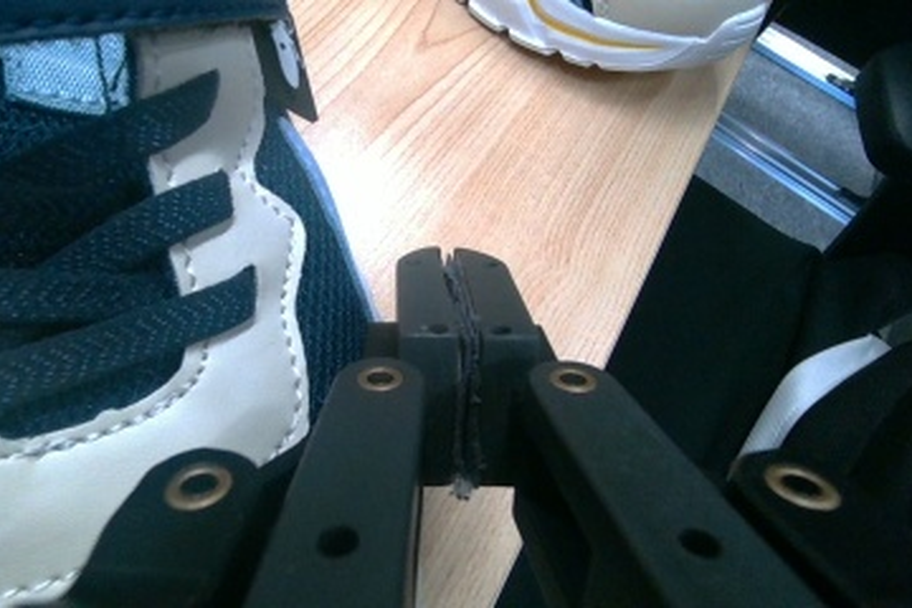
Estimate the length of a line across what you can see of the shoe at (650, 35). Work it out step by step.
Real size ≈ 7.9 cm
Edge pixels: (510, 35), (753, 35)
Size in the image = 753 − 510 = 243 px
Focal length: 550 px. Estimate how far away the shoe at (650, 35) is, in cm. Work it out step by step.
Depth = focal length × real size ÷ size in the image = 550 × 7.9 ÷ 243 = 17.9 cm
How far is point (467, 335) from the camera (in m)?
0.09
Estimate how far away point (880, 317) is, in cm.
27.5
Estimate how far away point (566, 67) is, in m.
0.20
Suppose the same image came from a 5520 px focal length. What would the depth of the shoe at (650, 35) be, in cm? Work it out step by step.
Depth = focal length × real size ÷ size in the image = 5520 × 7.9 ÷ 243 = 179.5 cm
